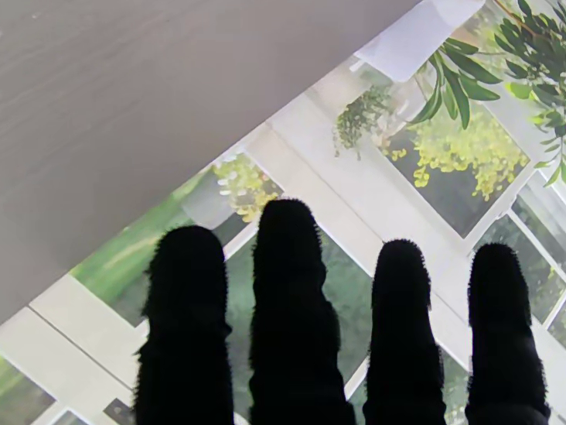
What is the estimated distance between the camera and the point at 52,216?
1.142 feet

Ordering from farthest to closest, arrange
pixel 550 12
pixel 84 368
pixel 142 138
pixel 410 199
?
pixel 550 12 → pixel 410 199 → pixel 84 368 → pixel 142 138

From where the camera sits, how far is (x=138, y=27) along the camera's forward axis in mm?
251

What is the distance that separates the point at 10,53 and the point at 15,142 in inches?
2.48

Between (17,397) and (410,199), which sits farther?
(410,199)

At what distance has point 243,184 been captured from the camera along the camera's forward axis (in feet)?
1.611

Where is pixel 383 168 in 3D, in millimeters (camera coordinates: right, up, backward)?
(131, 58, -537)

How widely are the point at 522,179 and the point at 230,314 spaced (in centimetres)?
48.4

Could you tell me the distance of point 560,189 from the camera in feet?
2.076

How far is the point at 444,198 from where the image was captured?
0.565m

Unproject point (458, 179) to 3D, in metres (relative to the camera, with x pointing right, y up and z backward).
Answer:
(0.254, 0.048, -0.578)

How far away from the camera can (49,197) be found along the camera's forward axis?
0.325 m

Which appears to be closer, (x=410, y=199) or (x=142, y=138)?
(x=142, y=138)

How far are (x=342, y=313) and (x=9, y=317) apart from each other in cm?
31.5

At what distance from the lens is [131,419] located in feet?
1.396

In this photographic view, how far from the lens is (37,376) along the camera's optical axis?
42.7 centimetres

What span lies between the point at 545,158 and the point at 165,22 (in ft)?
2.042

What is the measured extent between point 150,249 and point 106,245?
0.129 ft

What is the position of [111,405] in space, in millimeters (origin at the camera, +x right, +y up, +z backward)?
(-157, -182, -429)

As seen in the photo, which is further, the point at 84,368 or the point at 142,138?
the point at 84,368

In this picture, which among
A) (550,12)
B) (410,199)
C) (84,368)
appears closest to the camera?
(84,368)

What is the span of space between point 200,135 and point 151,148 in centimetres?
6.1

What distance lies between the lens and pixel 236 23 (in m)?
0.318
